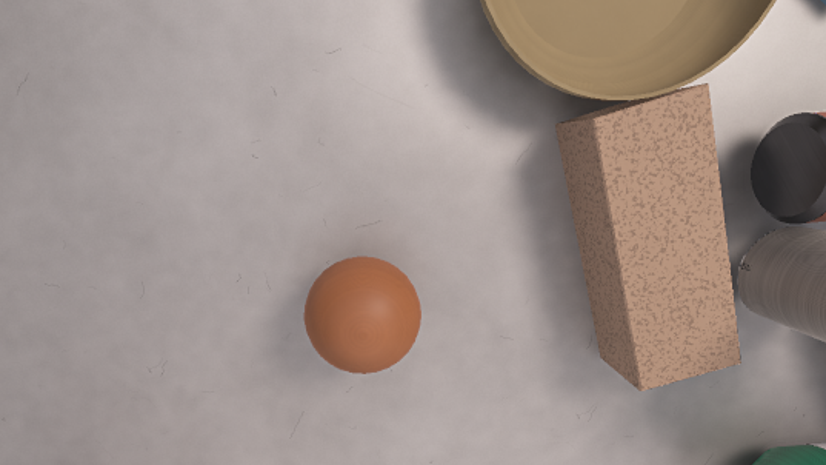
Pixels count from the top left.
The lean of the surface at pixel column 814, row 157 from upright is 0°.
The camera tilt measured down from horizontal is 79°.
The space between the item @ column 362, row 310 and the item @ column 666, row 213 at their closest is 9.4 cm.
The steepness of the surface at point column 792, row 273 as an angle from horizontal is 90°.
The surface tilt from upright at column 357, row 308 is 66°.
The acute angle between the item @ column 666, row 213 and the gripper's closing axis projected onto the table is 72°.
